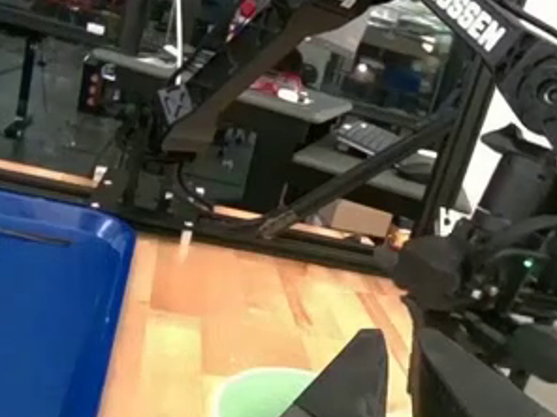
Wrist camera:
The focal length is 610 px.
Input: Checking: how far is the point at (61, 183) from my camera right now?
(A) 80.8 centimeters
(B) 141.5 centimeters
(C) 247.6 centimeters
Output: (A) 80.8 centimeters
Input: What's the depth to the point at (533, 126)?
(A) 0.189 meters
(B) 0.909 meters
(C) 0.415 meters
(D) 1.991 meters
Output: (C) 0.415 meters
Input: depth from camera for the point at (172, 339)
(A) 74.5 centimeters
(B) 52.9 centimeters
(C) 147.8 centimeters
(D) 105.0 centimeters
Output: (B) 52.9 centimeters
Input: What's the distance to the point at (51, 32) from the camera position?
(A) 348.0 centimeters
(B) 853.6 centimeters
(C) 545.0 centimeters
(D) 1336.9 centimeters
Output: (A) 348.0 centimeters
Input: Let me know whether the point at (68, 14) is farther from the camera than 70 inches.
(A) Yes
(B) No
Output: (A) Yes
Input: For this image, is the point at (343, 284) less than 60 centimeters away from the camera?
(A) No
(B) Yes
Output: (A) No
